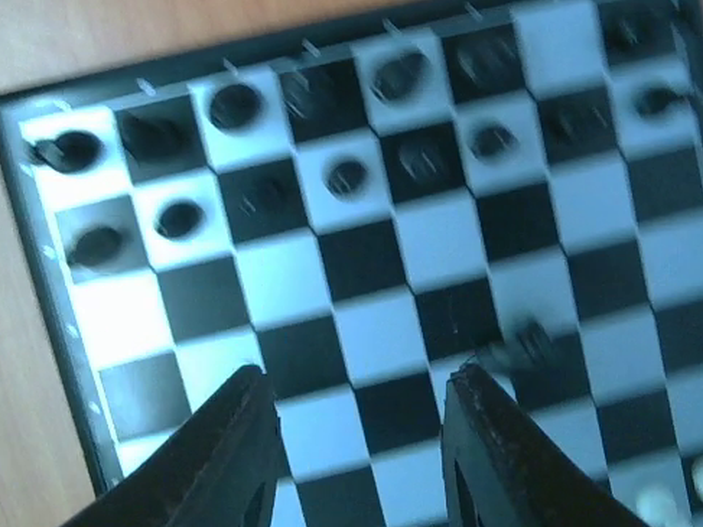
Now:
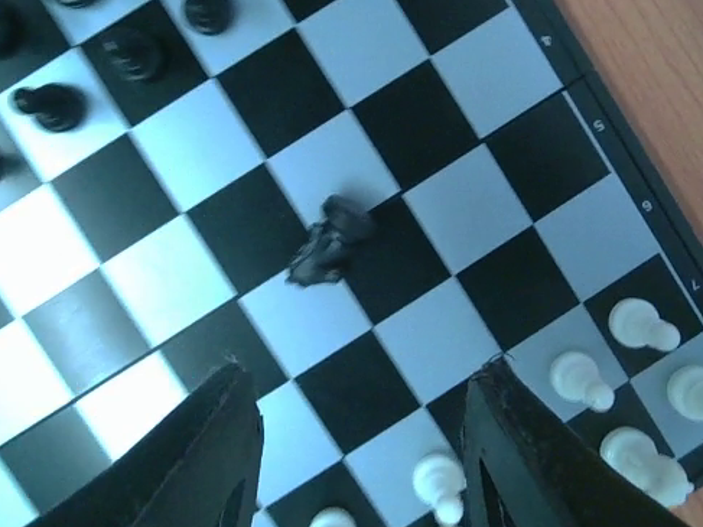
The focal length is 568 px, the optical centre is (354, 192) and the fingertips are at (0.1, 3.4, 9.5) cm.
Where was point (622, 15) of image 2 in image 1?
out of view
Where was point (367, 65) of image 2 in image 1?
[590, 228]
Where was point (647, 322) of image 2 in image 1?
out of view
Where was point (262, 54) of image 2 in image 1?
[516, 192]
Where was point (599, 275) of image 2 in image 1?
[700, 438]
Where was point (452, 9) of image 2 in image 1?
[667, 205]
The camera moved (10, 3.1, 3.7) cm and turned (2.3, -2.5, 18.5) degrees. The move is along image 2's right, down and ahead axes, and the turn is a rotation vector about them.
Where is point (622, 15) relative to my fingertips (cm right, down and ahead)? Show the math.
In image 1: out of view, so can't triangulate
Depth ≈ 20.3 cm
Right of the camera = (x - centre x) * depth / focal length = (622 - 354) * 20.3 / 568 = 9.6 cm
Down from the camera = (y - centre y) * depth / focal length = (15 - 192) * 20.3 / 568 = -6.3 cm
Offset = (right, down, depth) - fingertips = (9.6, -6.3, 20.3) - (0.1, 3.4, 9.5) = (9.5, -9.7, 10.8) cm
Between the fingers? no
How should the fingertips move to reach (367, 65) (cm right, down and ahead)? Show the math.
In image 1: (590, 228)
Lens distortion: small
Corrected for the turn = (590, 228) rotated by (-2.3, 2.5, -18.5) degrees = (622, 169)
Shift in x = 622 - 367 = 255 px
Pixels from centre = 622 - 354 = 268 px
Depth = (focal length * move right - pixels from centre * move ahead) / shift = (568 * 10 - 268 * 3.7) / 255 = (5680 - 991.6) / 255 = 4688.4 / 255 = 18.4 cm
Right of the camera = (x - centre x) * depth / focal length = (367 - 354) * 18.4 / 568 = 0.4 cm
Down from the camera = (y - centre y) * depth / focal length = (65 - 192) * 18.4 / 568 = -4.1 cm
Offset = (right, down, depth) - fingertips = (0.4, -4.1, 18.4) - (0.1, 3.4, 9.5) = (0.3, -7.5, 8.9) cm
Between the fingers? no
